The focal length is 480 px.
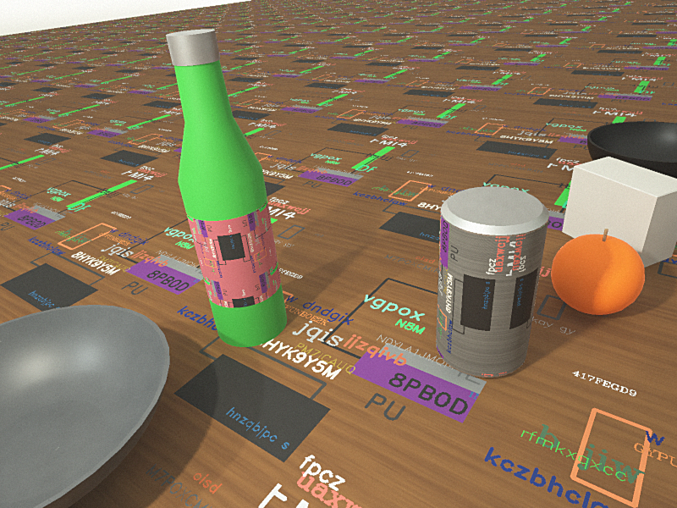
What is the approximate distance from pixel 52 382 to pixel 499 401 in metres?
0.325

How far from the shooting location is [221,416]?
1.090 feet

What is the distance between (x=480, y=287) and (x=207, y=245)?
19.0 centimetres

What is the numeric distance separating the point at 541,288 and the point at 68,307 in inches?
15.48

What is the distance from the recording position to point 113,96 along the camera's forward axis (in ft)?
4.328

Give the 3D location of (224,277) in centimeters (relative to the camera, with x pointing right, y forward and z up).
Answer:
(-8.4, 35.8, -1.7)

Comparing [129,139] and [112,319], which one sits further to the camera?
[129,139]

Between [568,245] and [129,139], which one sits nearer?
[568,245]

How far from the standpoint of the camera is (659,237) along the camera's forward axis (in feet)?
1.417

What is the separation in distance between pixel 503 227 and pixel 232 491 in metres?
0.222

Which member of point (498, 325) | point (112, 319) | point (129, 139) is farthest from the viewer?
point (129, 139)

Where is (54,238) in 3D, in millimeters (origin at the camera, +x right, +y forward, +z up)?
(-348, 592, 19)

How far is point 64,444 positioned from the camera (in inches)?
12.48

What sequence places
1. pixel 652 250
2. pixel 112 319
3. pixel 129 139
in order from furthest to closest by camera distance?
pixel 129 139, pixel 652 250, pixel 112 319

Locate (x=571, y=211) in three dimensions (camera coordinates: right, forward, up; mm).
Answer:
(237, 491, 43)

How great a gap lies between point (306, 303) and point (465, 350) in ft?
0.515

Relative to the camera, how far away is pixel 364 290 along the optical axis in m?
0.447

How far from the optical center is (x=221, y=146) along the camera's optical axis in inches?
12.54

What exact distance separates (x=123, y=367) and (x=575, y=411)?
0.316 m

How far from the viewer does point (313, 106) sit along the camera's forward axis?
1.060m

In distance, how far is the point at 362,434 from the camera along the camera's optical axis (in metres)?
0.311

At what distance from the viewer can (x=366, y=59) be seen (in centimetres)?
152.3
